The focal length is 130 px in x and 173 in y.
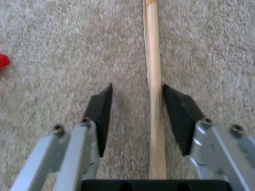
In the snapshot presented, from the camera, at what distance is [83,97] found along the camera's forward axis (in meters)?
0.13

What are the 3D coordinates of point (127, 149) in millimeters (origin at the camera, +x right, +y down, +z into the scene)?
(-1, 37, 120)

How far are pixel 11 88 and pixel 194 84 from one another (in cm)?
19.5

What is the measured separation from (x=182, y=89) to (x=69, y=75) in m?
0.12

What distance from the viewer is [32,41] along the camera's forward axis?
15.2cm

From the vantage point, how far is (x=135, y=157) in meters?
0.12

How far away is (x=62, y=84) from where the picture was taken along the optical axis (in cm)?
13.7

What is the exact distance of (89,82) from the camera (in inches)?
5.36

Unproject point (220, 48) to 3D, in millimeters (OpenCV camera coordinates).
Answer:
(94, -36, 129)

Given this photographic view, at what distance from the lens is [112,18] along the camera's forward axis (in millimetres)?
148

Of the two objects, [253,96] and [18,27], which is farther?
[18,27]

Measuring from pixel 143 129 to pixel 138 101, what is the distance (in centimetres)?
2.1

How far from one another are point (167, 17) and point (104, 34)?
0.07 metres

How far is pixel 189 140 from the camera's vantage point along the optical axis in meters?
0.08

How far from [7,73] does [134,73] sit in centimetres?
14.5

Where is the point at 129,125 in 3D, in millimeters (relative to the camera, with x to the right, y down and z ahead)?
(2, 21, 124)

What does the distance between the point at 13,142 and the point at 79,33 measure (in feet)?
0.36

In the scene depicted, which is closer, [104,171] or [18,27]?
[104,171]

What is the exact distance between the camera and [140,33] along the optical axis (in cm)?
14.2

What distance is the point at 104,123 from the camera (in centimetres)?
9.0
